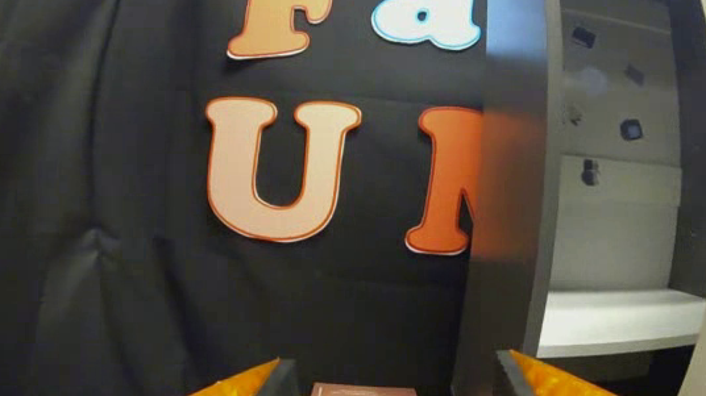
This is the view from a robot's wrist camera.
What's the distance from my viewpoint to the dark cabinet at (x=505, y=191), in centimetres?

45.4 centimetres

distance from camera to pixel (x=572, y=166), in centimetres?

56.1 centimetres

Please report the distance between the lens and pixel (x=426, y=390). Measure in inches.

28.8 inches

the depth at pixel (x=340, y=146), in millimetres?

739 millimetres

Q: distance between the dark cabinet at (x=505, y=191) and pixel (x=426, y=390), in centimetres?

51.7 centimetres

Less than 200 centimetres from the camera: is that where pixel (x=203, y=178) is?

yes

